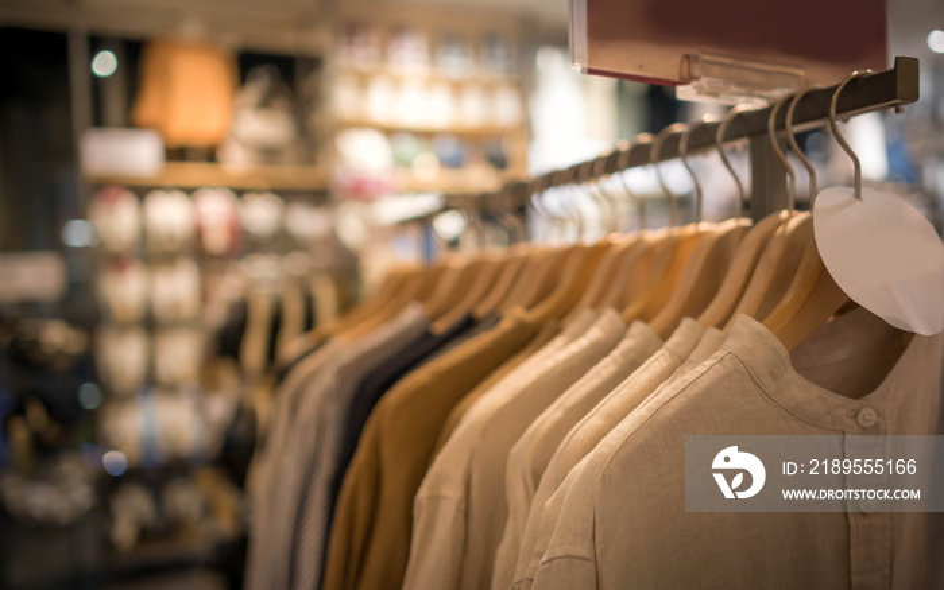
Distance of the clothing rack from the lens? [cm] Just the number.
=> 92.9
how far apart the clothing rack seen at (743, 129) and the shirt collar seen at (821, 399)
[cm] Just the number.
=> 28.3
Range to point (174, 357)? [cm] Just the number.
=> 309.6
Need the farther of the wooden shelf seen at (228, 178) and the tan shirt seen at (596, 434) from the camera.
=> wooden shelf
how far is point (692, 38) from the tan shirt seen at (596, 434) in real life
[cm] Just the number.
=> 36.8
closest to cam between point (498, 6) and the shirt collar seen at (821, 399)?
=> shirt collar seen at (821, 399)
